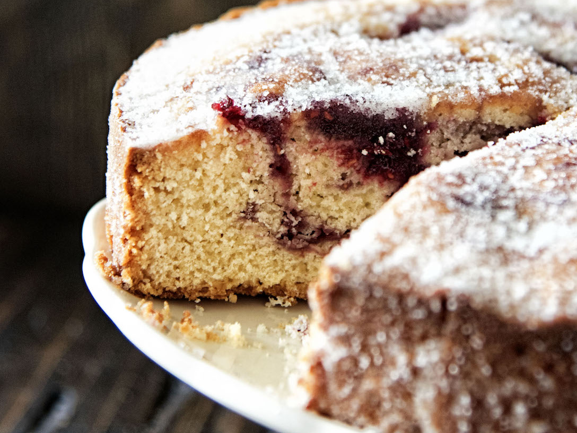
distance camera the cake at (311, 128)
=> Somewhere near 0.459 metres.
